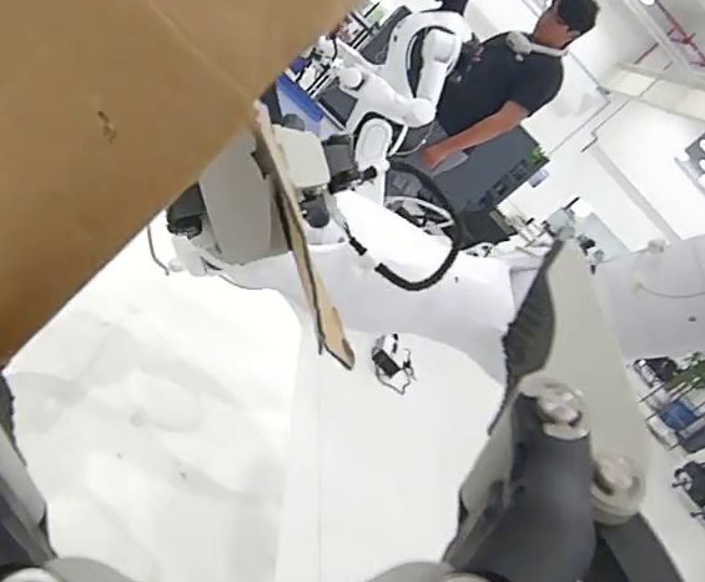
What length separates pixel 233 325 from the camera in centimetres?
63.3

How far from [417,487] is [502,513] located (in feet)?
8.213

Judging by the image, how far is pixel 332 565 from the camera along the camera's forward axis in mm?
1728

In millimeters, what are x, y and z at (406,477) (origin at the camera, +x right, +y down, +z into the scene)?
(198, 710, 2436)

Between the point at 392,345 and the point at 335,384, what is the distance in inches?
22.43

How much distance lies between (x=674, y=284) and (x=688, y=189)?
315.48 inches

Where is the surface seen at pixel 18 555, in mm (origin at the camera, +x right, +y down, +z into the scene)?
(-38, 31, 66)

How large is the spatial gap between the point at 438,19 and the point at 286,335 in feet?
6.359

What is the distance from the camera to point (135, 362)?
1.527 feet

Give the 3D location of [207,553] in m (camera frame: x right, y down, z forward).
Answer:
(-0.096, 0.175, 0.404)

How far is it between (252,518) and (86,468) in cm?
14.4

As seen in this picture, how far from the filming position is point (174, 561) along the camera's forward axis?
37.6 centimetres

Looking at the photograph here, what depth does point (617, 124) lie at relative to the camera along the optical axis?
7506mm

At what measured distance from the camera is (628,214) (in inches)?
302.20

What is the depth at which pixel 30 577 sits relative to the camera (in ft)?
0.193

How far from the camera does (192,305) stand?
0.594m

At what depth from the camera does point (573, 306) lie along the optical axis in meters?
0.115

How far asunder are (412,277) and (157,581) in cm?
23.6
